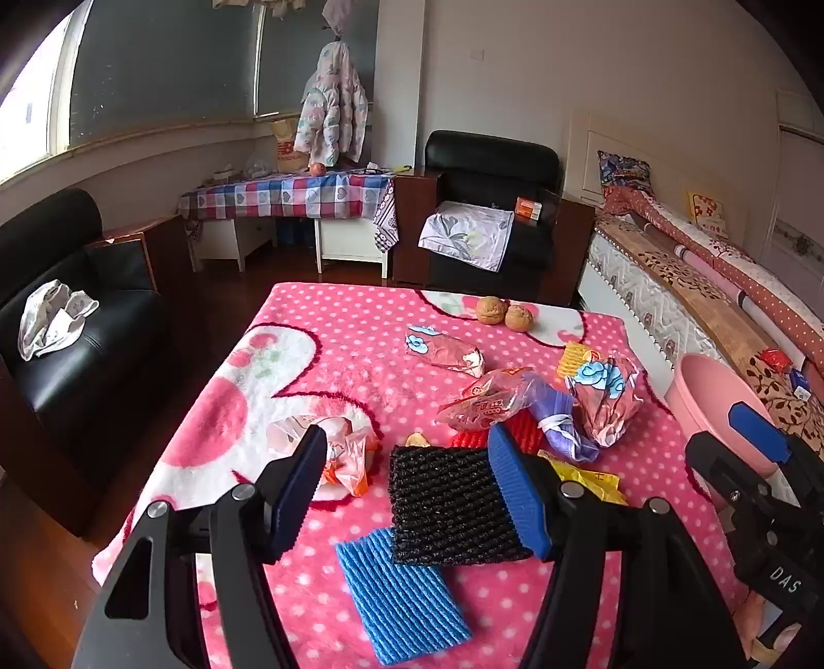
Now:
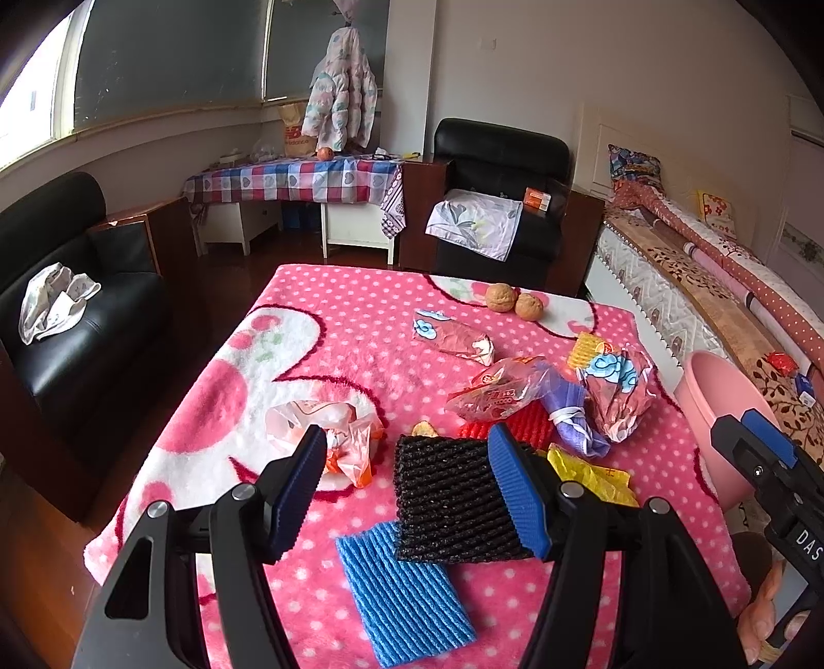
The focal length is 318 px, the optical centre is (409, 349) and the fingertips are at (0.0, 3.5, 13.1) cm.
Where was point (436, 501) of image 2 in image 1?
[429, 507]
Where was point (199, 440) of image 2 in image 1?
[203, 454]
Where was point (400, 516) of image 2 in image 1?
[395, 522]
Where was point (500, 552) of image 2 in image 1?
[493, 554]
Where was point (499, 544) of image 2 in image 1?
[491, 547]
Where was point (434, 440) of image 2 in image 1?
[427, 450]
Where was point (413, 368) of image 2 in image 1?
[406, 382]
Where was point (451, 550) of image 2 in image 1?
[445, 553]
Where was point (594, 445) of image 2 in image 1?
[583, 451]
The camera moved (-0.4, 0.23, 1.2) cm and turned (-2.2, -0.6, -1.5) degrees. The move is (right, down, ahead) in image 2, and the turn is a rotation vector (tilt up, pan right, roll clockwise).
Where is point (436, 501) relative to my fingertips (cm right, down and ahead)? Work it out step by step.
In image 1: (429, 507)
Lens distortion: small
Without the rotation = (429, 507) rotated by (2.2, 0.6, 1.5) degrees = (428, 493)
Parallax in x = 428 - 436 = -8 px, too small to triangulate
Estimated depth ≈ 16.2 cm
Right of the camera ≈ 1.5 cm
Down from the camera ≈ 8.5 cm
From the fingertips = (right, down, depth) - fingertips = (1.5, 8.5, 16.2) - (0.0, 3.5, 13.1) = (1.5, 5.0, 3.1) cm
Between the fingers? no
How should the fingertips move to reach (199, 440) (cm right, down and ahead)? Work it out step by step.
In image 1: (203, 454)
Lens distortion: too large to triangulate
Estimated depth ≈ 20.7 cm
Right of the camera ≈ -16.9 cm
Down from the camera ≈ 7.3 cm
From the fingertips = (right, down, depth) - fingertips = (-16.9, 7.3, 20.7) - (0.0, 3.5, 13.1) = (-16.9, 3.8, 7.6) cm
Between the fingers? no
